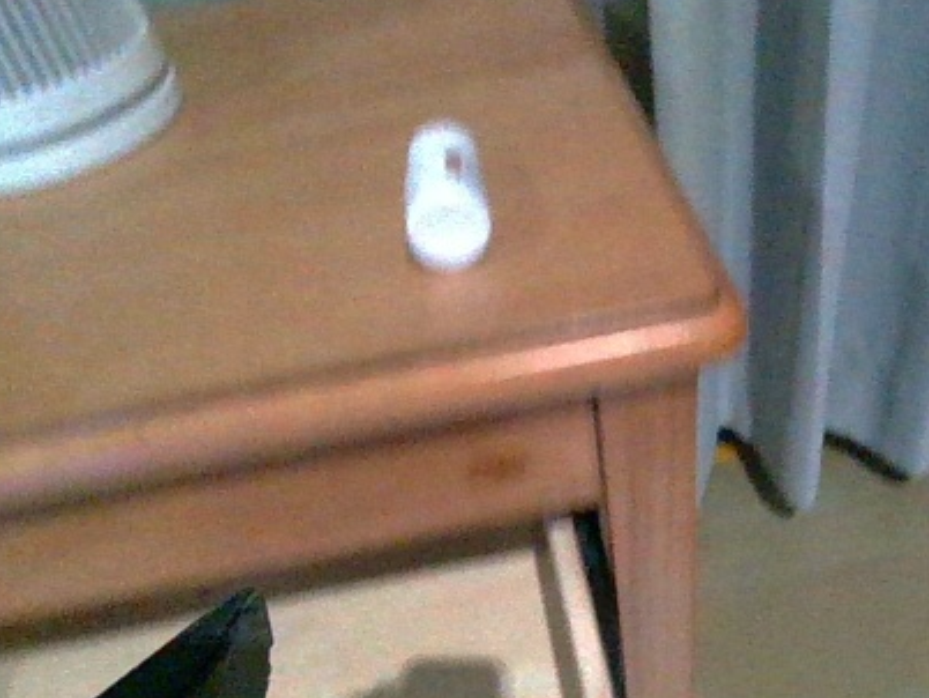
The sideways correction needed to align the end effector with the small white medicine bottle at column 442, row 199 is 5.1 centimetres to the left.
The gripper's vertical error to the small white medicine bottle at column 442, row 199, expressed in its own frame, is 2.6 centimetres down.
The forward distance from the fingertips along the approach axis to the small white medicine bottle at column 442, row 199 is 24.6 centimetres.
